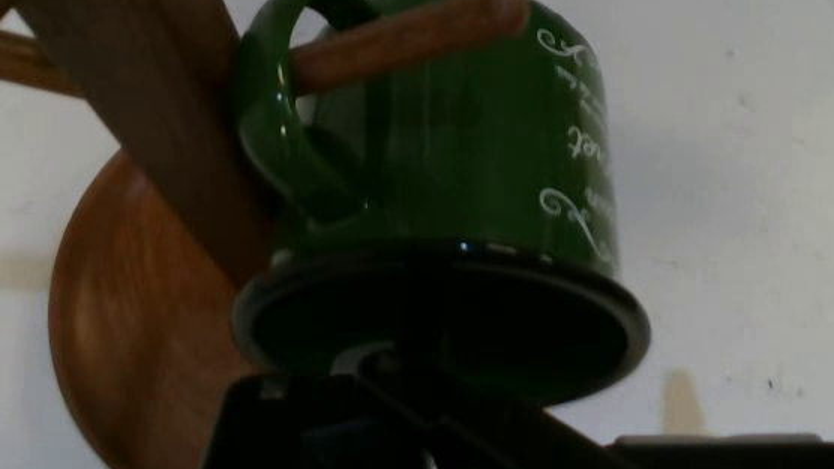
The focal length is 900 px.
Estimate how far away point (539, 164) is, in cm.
18.8
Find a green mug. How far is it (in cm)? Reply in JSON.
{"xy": [447, 219], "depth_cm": 17.6}
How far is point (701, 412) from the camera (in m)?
0.289
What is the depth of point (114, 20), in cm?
14.1
